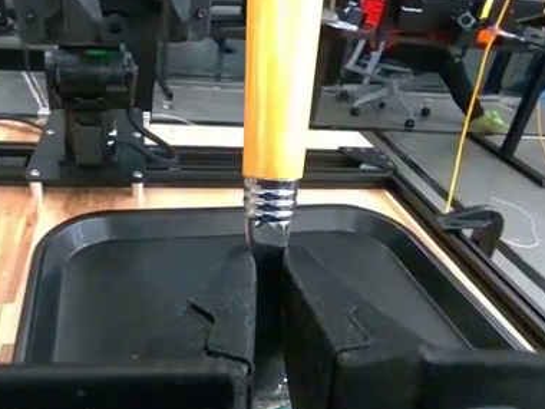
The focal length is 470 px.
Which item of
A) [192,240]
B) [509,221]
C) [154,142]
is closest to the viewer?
[192,240]

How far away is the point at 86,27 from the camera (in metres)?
0.183

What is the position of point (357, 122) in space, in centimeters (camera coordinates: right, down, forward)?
(57.2, -56.1, 323.9)

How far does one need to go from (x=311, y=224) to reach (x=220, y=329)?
42.2 cm

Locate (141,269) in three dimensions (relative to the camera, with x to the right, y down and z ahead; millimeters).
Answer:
(-113, 55, 391)

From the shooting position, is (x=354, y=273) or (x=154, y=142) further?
(x=154, y=142)

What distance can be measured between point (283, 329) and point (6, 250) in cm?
37.8

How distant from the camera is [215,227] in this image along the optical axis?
451 mm

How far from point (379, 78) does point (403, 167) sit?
1.088m

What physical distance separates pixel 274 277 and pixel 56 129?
524 millimetres

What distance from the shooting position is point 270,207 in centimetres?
9.8

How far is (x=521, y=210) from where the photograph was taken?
2.530 meters

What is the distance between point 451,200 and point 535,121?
1877 millimetres

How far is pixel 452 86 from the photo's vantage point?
9.951 ft

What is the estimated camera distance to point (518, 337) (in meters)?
0.394

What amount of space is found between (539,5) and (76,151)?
2610 millimetres

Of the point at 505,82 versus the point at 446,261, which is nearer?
the point at 446,261

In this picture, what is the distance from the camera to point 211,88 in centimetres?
336.3

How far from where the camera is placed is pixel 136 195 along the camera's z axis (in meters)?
0.482

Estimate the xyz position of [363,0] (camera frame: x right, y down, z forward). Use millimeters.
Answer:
(429, -972, 2231)

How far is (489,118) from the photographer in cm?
333.8

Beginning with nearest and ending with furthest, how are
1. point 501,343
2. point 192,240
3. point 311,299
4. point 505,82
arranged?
point 311,299 → point 501,343 → point 192,240 → point 505,82
